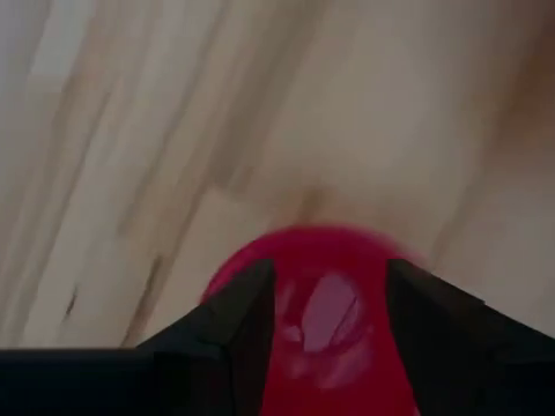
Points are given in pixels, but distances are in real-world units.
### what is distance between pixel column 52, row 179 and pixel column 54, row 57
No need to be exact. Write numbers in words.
Seven centimetres

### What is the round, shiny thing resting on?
A wooden surface

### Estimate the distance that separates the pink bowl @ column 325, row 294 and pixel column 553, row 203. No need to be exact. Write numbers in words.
Fourteen centimetres

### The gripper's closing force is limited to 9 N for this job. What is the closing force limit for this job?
9 N

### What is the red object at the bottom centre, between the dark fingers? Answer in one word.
Bowl

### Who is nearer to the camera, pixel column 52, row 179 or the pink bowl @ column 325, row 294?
The pink bowl @ column 325, row 294

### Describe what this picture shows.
A dim, blurry view from a gripper camera shows a shiny, round red object, likely a bowl, on a light wooden surface, with the dark gripper fingers in front of it.

